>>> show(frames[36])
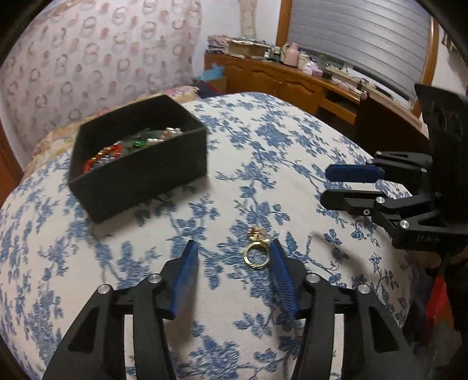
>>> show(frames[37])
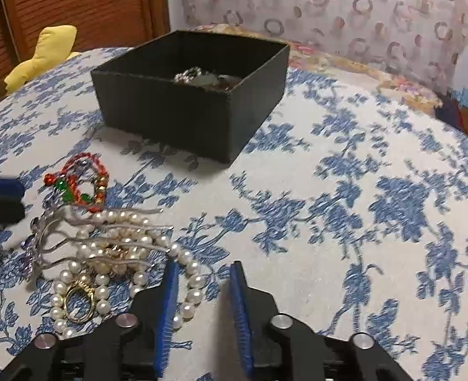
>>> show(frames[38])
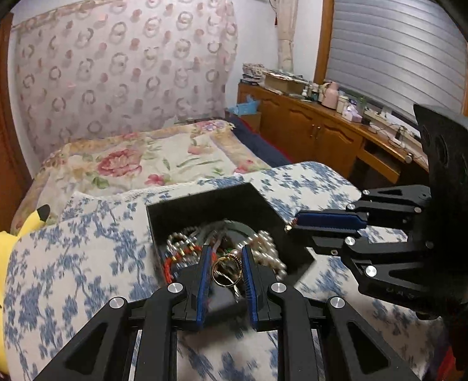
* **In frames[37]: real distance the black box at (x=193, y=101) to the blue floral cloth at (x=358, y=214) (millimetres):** 128
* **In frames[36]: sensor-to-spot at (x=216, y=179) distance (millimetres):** 184
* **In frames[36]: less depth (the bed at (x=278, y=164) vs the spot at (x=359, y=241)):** spot at (x=359, y=241)
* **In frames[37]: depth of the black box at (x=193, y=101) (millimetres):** 160
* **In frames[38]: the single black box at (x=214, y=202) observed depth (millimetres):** 230
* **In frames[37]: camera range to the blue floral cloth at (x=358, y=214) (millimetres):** 162
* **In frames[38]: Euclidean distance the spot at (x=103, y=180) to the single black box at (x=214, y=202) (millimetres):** 770
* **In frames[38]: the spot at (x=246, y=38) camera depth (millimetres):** 1685
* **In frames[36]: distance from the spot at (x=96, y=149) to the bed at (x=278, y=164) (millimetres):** 243
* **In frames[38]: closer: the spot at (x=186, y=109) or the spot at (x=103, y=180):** spot at (x=103, y=180)
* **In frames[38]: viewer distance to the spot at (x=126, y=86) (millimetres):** 1426
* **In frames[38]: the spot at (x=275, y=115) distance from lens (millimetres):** 1684
